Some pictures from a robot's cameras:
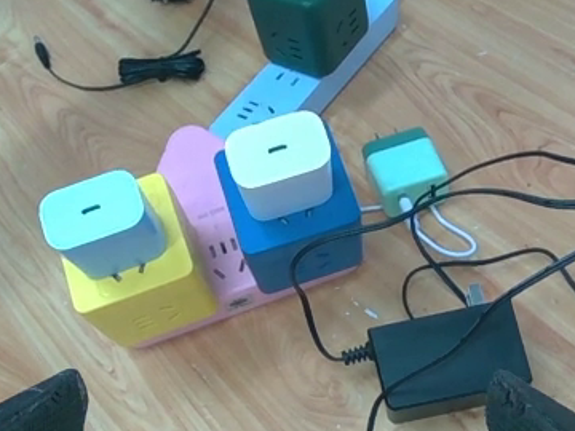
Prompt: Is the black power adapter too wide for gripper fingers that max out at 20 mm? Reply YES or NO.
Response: YES

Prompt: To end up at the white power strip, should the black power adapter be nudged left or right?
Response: left

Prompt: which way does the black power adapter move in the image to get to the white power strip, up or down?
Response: up

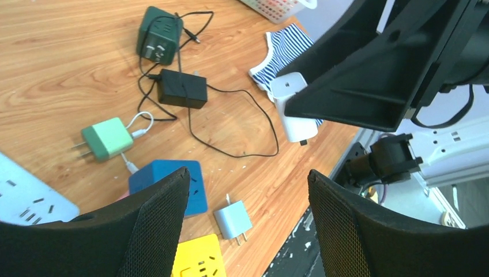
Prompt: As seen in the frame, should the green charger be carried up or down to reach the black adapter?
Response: down

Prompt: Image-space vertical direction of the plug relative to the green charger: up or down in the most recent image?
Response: down

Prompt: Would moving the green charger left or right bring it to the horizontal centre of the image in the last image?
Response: right

